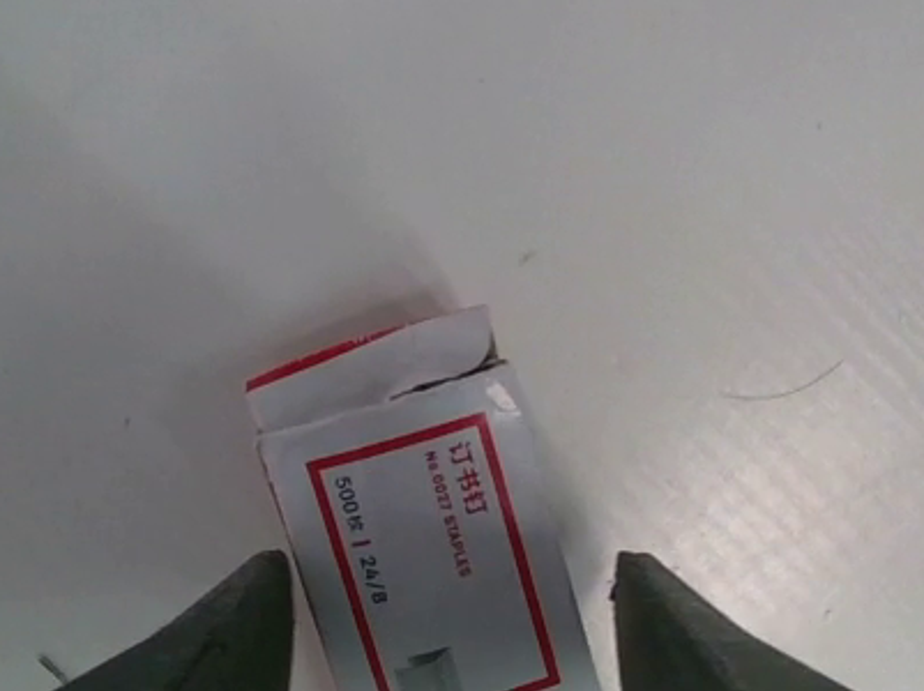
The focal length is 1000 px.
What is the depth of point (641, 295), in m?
0.154
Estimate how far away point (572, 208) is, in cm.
15.1
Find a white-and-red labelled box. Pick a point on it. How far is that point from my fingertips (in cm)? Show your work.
Where the fingertips would meet: pixel (452, 575), depth ≈ 14.9 cm
White-and-red labelled box: pixel (399, 464), depth ≈ 13.9 cm
Forward = object depth - fingertip depth = 13.9 - 14.9 = -1.0 cm
Right of the fingertips ≈ -0.7 cm
Down from the fingertips ≈ -1.7 cm
Straight-line distance = sqrt(forward^2 + right^2 + down^2) = sqrt((-1.0)^2 + (-0.7)^2 + (-1.7)^2) = 2.1 cm
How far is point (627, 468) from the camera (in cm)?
15.8
